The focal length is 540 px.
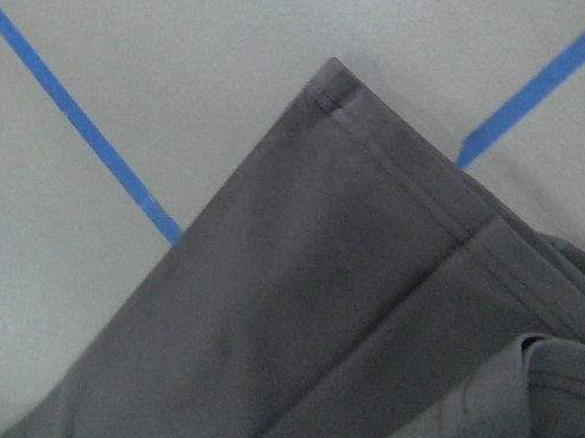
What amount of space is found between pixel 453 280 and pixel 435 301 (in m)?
0.013

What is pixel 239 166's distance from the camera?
0.903ft

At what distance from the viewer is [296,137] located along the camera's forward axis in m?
0.265

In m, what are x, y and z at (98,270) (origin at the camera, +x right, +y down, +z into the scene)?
(-0.107, 0.028, 0.301)

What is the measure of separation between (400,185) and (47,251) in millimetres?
203

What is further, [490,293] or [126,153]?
[126,153]

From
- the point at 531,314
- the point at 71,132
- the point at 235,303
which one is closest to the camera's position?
the point at 531,314

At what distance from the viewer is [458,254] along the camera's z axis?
244mm

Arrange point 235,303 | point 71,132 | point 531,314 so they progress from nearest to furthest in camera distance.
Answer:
point 531,314
point 235,303
point 71,132

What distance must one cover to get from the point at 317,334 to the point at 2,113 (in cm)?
22.4

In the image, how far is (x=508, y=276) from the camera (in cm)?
23.8

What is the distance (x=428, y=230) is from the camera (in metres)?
0.248

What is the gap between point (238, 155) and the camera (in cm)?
27.5

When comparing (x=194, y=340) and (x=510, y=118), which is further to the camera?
(x=194, y=340)

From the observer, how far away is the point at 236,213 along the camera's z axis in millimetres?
276

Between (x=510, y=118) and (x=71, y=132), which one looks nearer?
(x=510, y=118)

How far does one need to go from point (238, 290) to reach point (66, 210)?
112 millimetres

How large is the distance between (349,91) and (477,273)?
0.337 feet

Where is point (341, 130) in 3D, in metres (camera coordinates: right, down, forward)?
(0.023, -0.043, 0.258)

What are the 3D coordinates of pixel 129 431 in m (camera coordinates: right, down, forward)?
(-0.089, 0.116, 0.298)

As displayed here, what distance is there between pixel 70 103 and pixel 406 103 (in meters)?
0.186

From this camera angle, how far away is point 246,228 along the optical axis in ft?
0.902

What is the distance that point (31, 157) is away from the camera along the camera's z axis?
0.313 m
